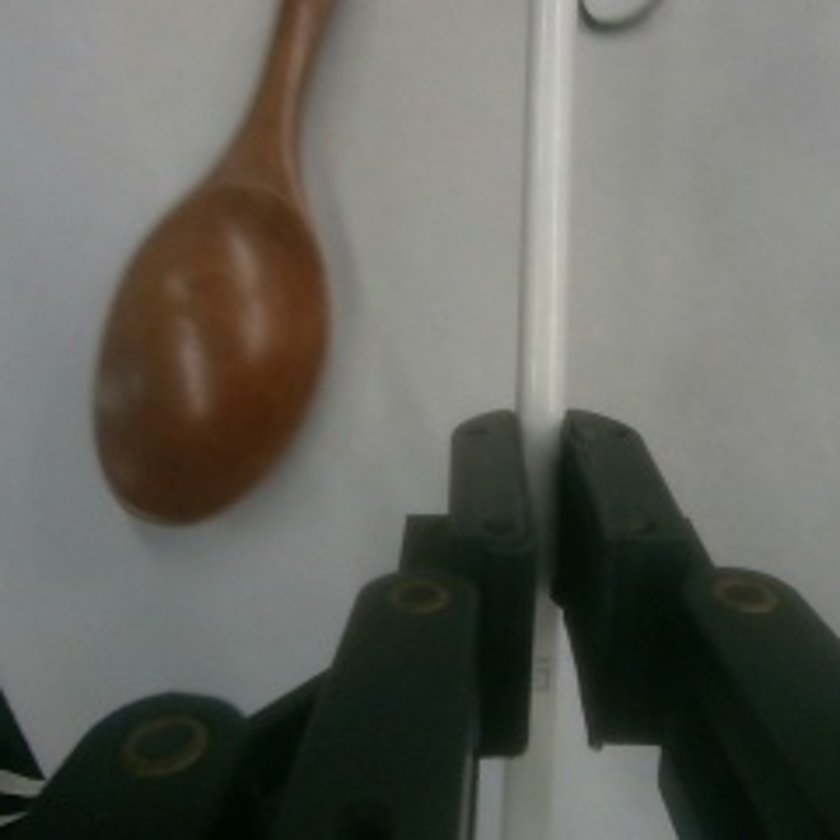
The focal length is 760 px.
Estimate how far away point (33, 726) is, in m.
0.15
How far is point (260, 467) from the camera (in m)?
0.14
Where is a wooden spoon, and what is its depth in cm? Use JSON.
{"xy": [218, 320], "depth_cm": 13.5}
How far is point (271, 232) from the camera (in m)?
0.14
